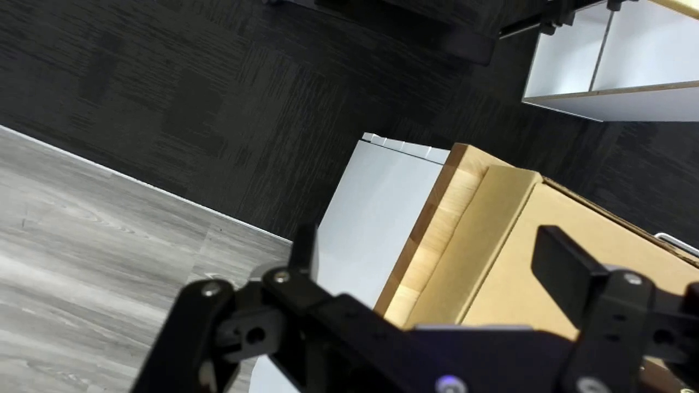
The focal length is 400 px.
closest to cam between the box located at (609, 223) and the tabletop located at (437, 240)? the box
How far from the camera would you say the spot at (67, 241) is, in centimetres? about 116.8 cm
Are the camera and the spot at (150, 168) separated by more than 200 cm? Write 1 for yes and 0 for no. 0
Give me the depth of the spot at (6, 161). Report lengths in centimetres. about 110.7 cm
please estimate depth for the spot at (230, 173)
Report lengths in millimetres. about 1193 mm
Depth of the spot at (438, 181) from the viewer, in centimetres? about 41.2 cm
